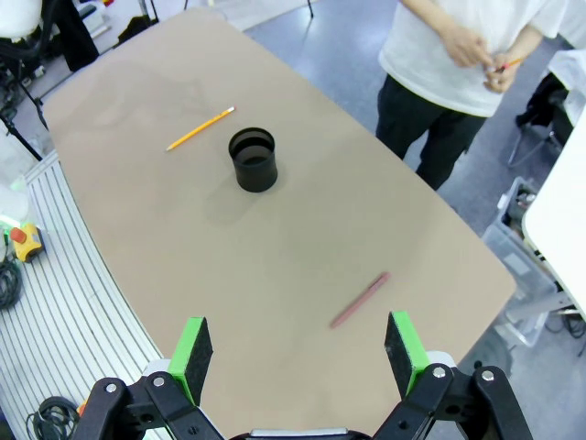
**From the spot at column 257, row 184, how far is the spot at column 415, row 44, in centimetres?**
~50.2 cm

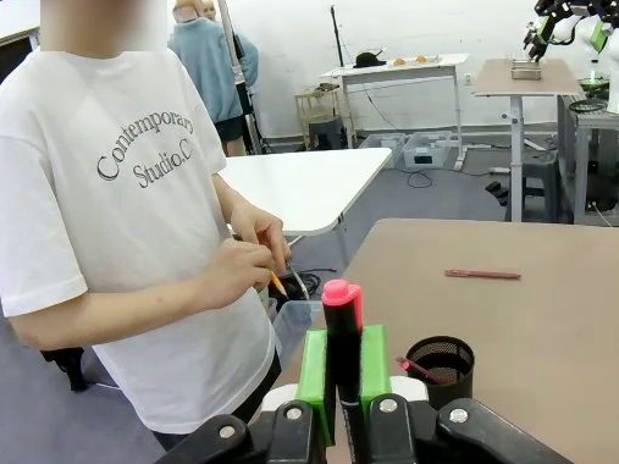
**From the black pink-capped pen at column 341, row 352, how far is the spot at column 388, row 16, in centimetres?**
~432.4 cm

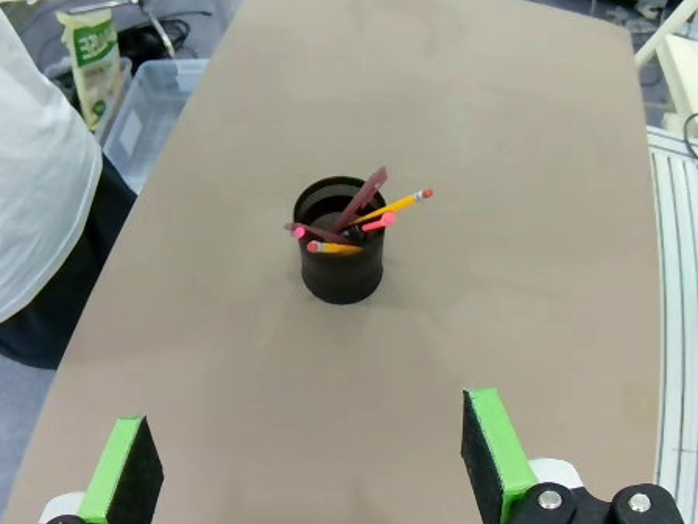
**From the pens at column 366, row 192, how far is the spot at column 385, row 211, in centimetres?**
~2.3 cm

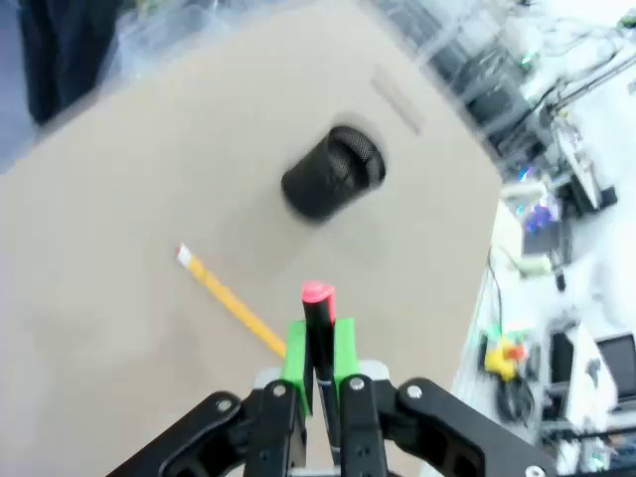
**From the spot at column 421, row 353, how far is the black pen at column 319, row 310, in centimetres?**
~39.3 cm

